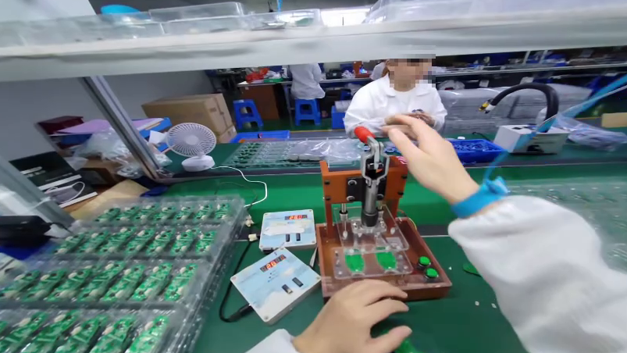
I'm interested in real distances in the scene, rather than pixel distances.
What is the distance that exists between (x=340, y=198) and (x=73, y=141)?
135.5 centimetres

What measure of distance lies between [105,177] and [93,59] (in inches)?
27.65

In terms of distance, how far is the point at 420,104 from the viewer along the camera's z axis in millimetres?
1163

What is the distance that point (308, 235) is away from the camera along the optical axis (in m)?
0.53

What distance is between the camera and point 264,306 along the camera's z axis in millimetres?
398

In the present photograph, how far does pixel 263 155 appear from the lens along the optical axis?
1.02 m

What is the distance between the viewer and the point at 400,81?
994 millimetres

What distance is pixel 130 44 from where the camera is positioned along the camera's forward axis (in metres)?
0.32

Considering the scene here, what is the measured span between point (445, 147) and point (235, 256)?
484mm

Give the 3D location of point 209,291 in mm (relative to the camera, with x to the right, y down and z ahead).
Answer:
(-176, 259, 433)

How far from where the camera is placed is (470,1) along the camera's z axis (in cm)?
26.7

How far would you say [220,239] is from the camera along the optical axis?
485 millimetres

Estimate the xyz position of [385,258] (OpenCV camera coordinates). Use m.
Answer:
(0.118, 0.177, 0.405)

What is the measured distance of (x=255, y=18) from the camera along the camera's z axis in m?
0.29

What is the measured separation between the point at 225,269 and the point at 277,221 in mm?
157

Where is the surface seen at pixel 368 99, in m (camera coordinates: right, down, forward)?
(0.262, -0.483, 1.122)
